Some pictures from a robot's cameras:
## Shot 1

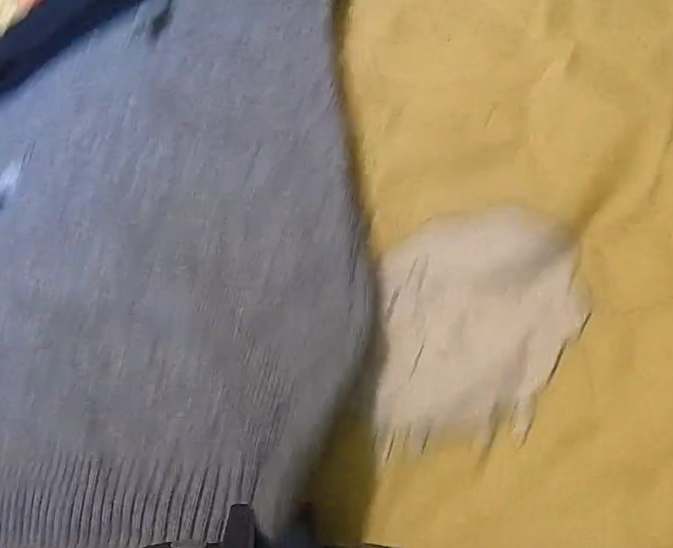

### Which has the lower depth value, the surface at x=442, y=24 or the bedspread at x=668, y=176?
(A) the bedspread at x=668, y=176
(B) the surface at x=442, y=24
(A) the bedspread at x=668, y=176

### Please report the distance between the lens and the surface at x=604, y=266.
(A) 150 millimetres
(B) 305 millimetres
(A) 150 millimetres

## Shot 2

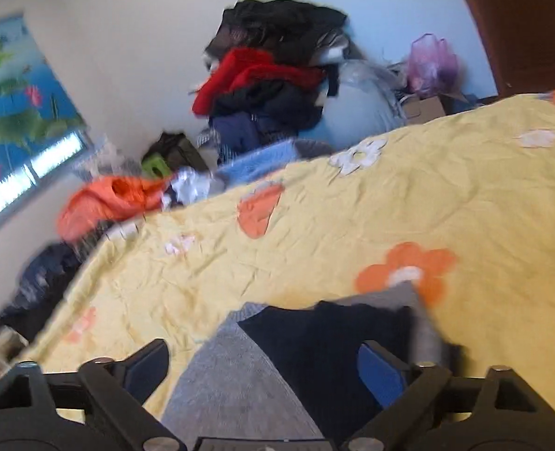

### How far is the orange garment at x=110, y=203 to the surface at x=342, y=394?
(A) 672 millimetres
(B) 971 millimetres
(B) 971 millimetres

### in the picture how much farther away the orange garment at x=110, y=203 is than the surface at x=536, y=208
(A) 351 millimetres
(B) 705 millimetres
(B) 705 millimetres

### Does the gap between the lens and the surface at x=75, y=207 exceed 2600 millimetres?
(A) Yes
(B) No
(B) No

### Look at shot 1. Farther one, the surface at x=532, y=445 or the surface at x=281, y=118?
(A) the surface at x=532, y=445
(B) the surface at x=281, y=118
(B) the surface at x=281, y=118

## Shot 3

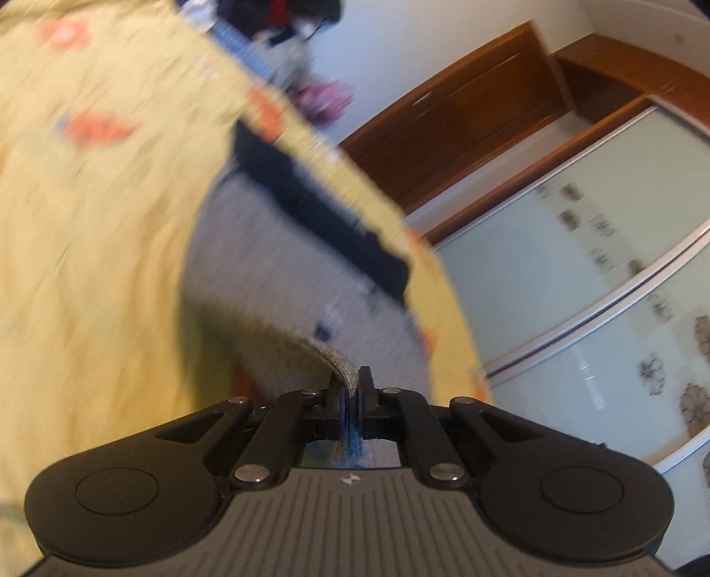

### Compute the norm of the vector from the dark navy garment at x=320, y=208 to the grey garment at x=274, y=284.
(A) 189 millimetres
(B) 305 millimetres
(A) 189 millimetres

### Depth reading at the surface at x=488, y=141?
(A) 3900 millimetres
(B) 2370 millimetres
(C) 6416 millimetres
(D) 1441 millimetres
(B) 2370 millimetres

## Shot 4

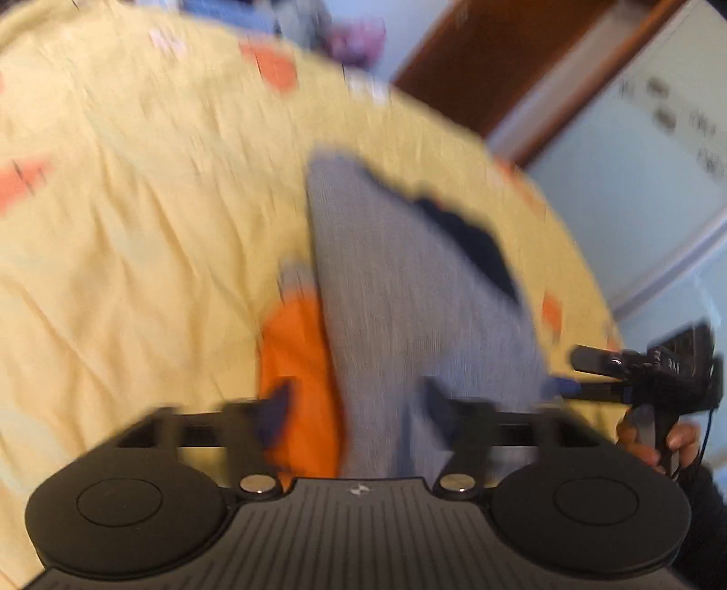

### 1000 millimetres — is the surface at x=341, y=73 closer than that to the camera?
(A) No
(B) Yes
(B) Yes

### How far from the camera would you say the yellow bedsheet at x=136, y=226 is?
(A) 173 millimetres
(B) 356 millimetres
(A) 173 millimetres

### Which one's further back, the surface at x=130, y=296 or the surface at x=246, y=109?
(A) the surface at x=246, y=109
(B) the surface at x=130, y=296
(A) the surface at x=246, y=109

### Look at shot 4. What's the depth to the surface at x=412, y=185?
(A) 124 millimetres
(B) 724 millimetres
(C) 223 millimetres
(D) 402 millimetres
(D) 402 millimetres

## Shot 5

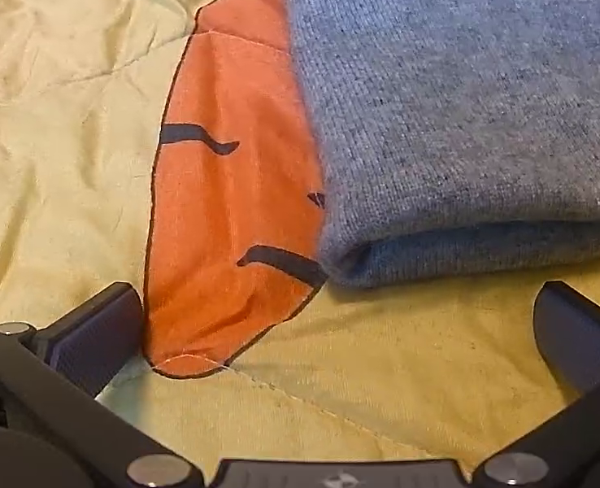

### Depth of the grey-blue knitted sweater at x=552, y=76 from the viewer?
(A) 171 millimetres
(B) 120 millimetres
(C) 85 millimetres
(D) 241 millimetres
(A) 171 millimetres

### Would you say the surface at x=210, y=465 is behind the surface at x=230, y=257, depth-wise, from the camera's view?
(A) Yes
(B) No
(B) No

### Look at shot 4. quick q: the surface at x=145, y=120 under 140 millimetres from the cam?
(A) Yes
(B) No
(B) No

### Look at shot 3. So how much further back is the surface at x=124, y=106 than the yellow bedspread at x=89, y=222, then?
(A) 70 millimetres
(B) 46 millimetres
(A) 70 millimetres

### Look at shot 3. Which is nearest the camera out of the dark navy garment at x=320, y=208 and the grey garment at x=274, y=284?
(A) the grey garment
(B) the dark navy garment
(A) the grey garment

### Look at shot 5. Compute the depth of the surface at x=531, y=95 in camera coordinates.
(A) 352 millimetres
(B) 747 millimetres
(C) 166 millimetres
(C) 166 millimetres

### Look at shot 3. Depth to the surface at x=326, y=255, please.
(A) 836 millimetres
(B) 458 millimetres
(B) 458 millimetres

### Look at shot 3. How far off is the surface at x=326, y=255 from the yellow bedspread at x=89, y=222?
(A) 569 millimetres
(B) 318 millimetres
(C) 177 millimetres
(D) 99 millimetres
(B) 318 millimetres

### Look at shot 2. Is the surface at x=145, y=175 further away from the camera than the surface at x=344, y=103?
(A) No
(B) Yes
(B) Yes

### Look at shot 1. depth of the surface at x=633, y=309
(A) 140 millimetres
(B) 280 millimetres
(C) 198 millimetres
(A) 140 millimetres

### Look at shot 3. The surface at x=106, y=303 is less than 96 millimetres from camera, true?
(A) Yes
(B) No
(B) No

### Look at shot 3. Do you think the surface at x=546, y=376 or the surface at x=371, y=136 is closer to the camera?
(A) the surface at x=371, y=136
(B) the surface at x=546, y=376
(B) the surface at x=546, y=376

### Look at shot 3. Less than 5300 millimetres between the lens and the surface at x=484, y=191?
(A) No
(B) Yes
(B) Yes

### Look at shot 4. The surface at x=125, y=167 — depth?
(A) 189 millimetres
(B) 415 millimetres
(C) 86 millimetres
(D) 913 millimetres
(A) 189 millimetres

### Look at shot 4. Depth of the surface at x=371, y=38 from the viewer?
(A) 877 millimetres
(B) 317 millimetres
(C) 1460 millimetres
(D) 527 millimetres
(C) 1460 millimetres

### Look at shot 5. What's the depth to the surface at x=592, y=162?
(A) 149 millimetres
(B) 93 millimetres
(A) 149 millimetres

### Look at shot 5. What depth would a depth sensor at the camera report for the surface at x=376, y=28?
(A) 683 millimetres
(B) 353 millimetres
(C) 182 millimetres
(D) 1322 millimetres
(C) 182 millimetres

